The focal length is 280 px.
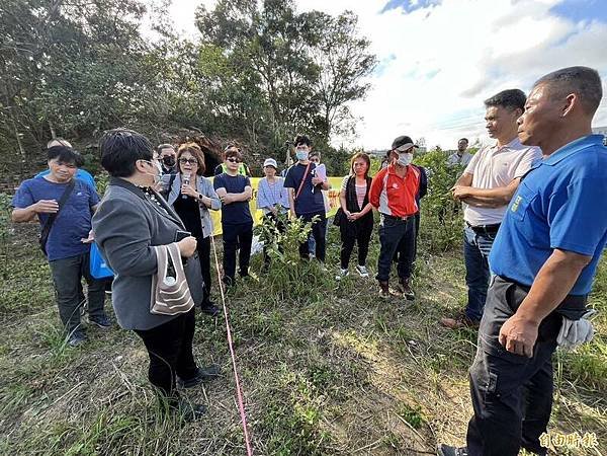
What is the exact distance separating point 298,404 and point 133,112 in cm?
1004

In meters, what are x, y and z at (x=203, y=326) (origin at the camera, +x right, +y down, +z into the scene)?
(-1.02, 1.01, 2.91)

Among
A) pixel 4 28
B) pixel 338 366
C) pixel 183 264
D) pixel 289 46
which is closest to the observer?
pixel 183 264

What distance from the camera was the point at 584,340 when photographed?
3.90ft

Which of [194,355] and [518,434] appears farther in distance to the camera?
[194,355]

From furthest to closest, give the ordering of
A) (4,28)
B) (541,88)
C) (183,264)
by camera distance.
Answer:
(4,28) → (183,264) → (541,88)

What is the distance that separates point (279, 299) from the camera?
340 cm

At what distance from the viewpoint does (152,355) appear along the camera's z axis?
1739 millimetres

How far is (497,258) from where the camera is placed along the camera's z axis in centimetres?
137

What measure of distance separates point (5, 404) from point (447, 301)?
13.7 ft

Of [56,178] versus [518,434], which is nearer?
[518,434]

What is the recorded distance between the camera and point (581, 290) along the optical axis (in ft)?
3.87

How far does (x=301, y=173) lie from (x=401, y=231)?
1481 mm

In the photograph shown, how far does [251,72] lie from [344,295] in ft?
48.1

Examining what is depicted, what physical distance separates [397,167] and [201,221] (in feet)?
7.34

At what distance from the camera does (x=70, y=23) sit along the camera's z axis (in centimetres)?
771

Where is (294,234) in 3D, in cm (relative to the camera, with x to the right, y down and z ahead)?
(-10, 8, 340)

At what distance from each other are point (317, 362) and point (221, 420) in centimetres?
85

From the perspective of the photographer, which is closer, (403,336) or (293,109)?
(403,336)

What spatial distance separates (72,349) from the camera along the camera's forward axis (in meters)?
2.60

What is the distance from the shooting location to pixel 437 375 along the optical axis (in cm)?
229

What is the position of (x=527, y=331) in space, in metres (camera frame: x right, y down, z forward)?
(0.91, 0.42, 1.15)

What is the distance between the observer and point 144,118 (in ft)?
31.0
